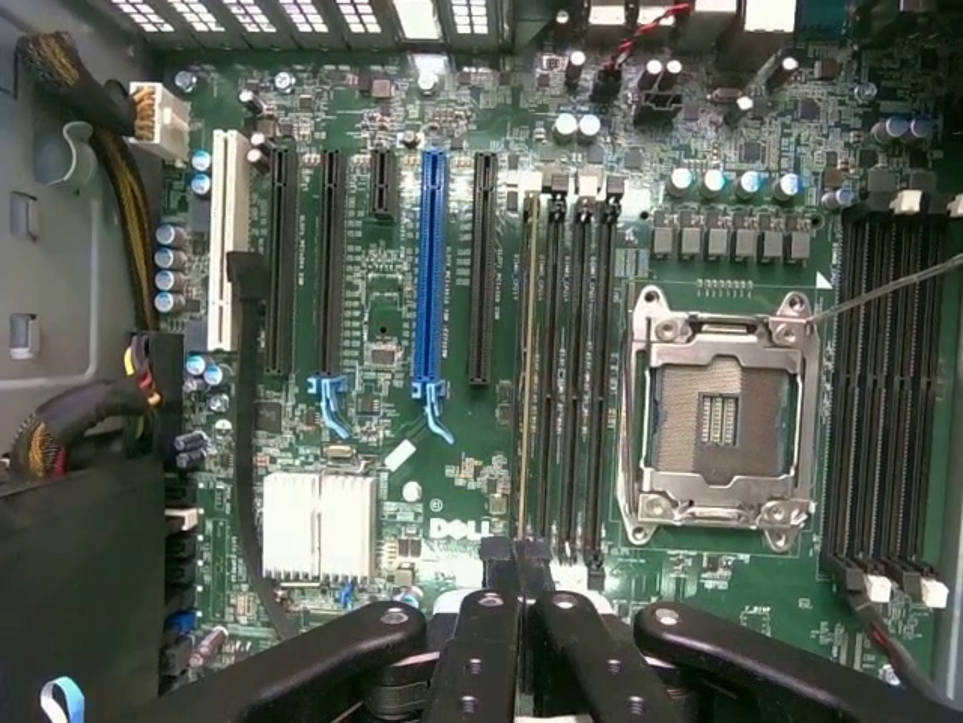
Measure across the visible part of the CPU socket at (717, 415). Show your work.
Physical size ~ 8.2 cm
Endpoints: (713, 526), (722, 316)
Apparent size = sqrt((722 - 713)**2 + (526 - 316)**2) = 210 px
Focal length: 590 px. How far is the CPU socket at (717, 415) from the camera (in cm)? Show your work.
Depth = focal length * physical size / apparent size = 590 * 8.2 / 210 = 23.0 cm
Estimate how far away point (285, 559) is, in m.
0.233
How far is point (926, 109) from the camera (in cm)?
22.5
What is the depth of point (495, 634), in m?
0.095
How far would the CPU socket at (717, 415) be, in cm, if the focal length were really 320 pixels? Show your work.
Depth = focal length * physical size / apparent size = 320 * 8.2 / 210 = 12.5 cm
